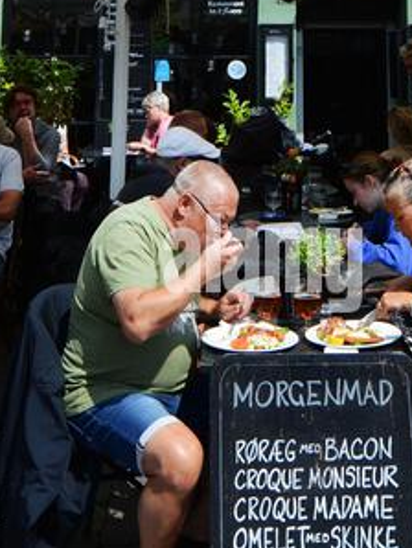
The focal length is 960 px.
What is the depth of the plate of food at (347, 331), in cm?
310.2
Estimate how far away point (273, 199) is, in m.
5.430
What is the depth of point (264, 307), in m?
3.352
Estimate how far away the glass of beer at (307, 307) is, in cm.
337.9
